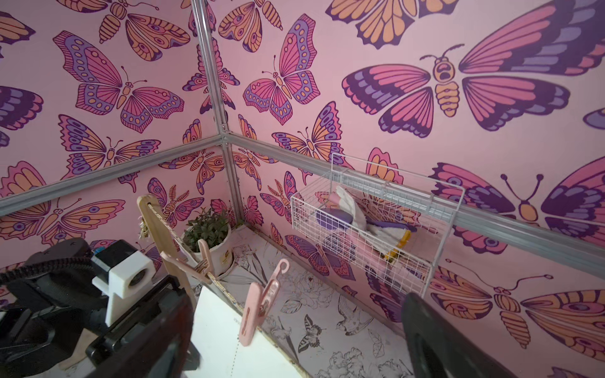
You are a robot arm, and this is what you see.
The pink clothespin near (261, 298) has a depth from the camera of 186 millimeters.
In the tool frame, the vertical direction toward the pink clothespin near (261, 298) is down.
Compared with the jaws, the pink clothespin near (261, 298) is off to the left.
